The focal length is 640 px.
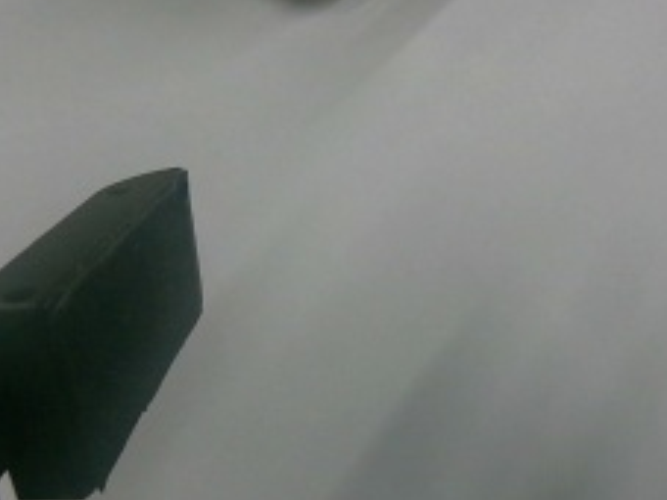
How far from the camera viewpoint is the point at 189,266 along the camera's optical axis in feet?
0.337

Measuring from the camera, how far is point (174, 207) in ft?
0.321

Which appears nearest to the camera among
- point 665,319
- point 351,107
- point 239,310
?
point 665,319

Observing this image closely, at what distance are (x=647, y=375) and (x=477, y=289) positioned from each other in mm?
41

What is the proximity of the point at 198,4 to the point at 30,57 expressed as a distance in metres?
0.060

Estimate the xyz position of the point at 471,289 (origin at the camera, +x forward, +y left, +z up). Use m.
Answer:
(0.147, -0.033, -0.009)

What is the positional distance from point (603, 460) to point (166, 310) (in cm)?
8.8

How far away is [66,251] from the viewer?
0.269ft

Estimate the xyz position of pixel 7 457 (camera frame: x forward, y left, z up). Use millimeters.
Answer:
(76, 35, -23)

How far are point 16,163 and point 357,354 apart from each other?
0.125 m

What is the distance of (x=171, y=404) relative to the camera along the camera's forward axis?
0.149m

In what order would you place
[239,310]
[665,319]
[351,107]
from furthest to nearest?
[351,107] → [239,310] → [665,319]

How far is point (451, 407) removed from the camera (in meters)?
0.134

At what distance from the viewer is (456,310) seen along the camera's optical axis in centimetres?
14.5

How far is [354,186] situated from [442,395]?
0.203ft

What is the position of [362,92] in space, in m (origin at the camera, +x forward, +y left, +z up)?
(0.189, -0.009, 0.047)

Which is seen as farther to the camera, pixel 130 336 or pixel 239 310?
pixel 239 310

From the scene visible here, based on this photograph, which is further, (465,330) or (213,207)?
(213,207)

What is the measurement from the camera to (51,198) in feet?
0.625

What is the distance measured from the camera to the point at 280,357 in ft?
0.488

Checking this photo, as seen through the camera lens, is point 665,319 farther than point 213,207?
No

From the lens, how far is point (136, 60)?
0.218 meters

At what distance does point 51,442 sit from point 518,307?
100 mm
